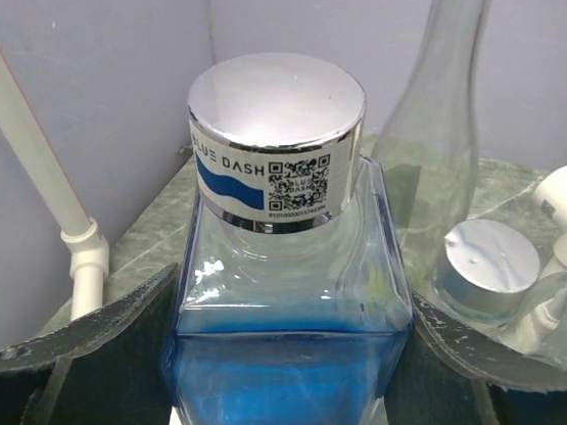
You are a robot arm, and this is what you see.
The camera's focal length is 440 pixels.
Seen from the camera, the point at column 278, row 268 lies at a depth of 10.7 centimeters.
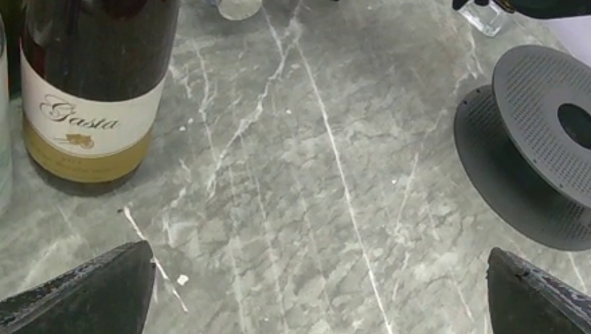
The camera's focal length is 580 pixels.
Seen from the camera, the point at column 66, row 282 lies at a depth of 11.4 centimeters.
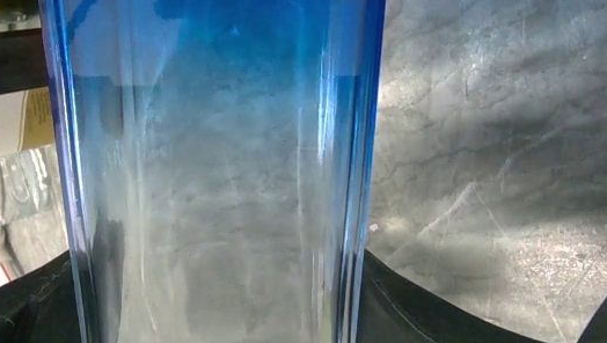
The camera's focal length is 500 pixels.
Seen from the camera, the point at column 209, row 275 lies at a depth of 10.3 centimeters.
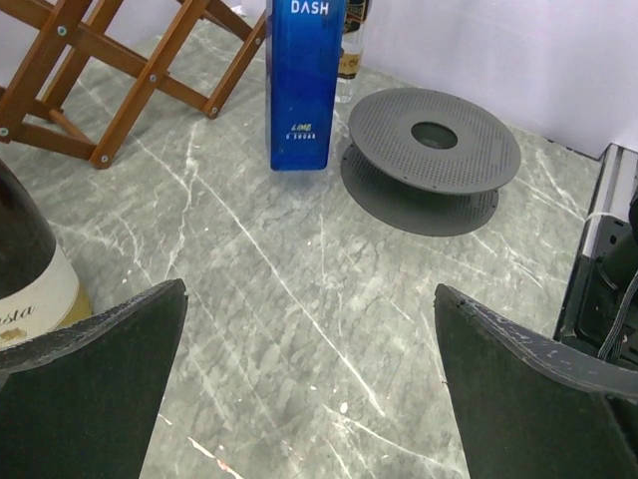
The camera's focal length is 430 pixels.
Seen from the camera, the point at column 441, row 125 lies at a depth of 50.9 centimeters.
